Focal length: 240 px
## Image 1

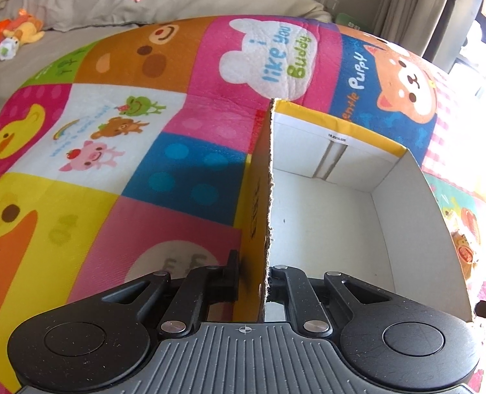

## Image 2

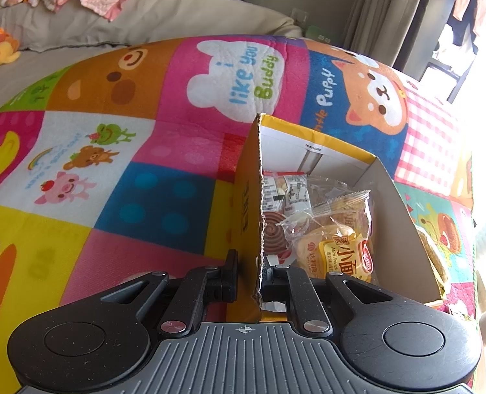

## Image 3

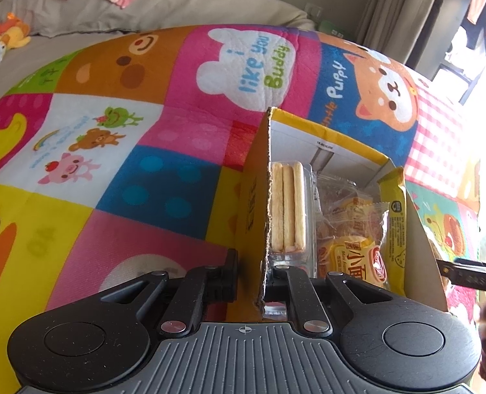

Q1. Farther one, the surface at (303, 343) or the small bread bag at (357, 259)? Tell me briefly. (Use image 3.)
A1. I think the small bread bag at (357, 259).

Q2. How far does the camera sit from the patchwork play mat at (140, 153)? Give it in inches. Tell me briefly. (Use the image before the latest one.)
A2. 10.4 in.

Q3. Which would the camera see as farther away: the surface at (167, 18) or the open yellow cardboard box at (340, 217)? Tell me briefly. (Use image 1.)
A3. The surface at (167, 18) is more distant.

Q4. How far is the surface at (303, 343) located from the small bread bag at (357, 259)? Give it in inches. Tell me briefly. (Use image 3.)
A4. The distance is about 4.7 in.

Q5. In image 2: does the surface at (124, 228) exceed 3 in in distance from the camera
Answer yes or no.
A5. yes

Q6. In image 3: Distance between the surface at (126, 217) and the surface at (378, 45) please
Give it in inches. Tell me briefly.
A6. About 33.3 in apart.

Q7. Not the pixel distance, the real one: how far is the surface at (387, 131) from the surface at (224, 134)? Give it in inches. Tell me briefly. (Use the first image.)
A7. Approximately 9.9 in.

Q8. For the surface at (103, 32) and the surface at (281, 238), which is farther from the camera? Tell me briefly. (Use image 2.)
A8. The surface at (103, 32) is more distant.

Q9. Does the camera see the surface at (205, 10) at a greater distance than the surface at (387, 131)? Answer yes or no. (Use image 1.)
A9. yes

